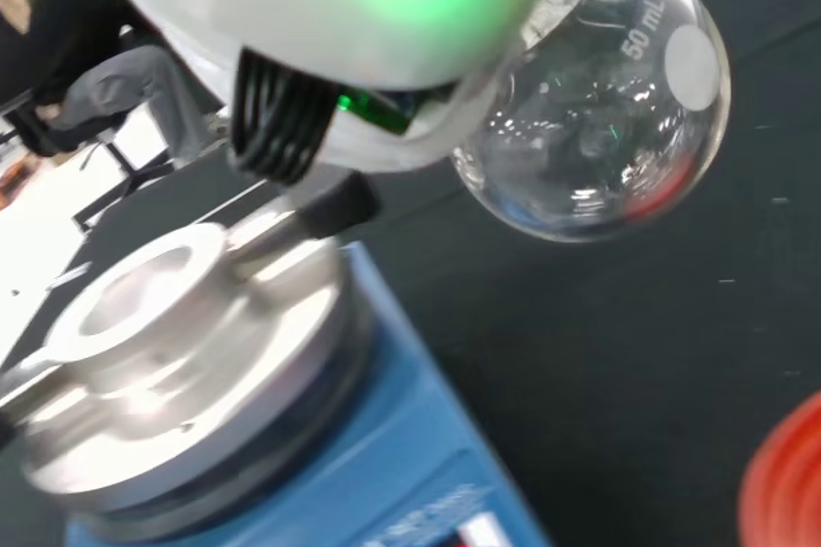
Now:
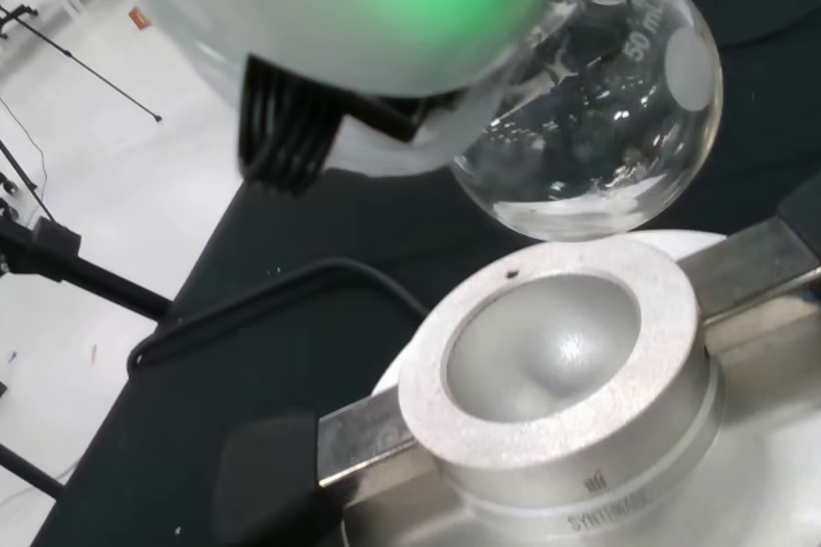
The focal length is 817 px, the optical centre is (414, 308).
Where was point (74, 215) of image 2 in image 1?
out of view
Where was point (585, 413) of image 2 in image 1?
[149, 314]
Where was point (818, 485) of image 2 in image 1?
[286, 332]
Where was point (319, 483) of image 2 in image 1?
out of view
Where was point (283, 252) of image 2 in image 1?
hidden
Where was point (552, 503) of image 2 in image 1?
[138, 379]
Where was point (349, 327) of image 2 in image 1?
hidden
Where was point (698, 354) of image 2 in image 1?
[222, 272]
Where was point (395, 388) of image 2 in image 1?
[53, 341]
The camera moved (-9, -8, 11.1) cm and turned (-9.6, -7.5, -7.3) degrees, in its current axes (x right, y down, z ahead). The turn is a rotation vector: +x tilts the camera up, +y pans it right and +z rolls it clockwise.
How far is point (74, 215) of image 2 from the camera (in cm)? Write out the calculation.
Same point in image 1: out of view, so can't triangulate
Depth by eye ~ 281.6 cm
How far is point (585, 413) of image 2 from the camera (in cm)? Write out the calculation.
Same point in image 1: (149, 314)
Lens distortion: small
Corrected for the turn = (149, 314) rotated by (9.6, 7.5, 7.3) degrees = (270, 152)
Shift in x = 270 - 585 = -315 px
Pixels from centre = 270 - 414 = -144 px
Depth = (focal length * move right - pixels from centre * move ahead) / shift = (817 * (-9) - (-144) * 11.1) / (-315) = (-7353 - (-1598.4)) / (-315) = -5754.6 / (-315) = 18.3 cm
